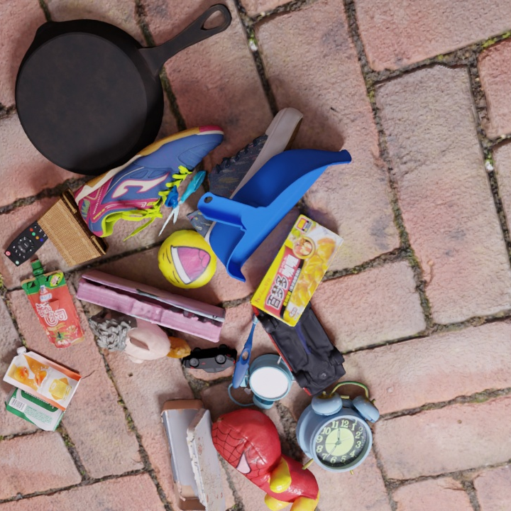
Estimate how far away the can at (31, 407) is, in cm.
114.8
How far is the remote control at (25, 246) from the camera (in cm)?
105.7
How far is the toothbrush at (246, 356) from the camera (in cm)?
104.3
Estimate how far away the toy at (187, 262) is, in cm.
101.3
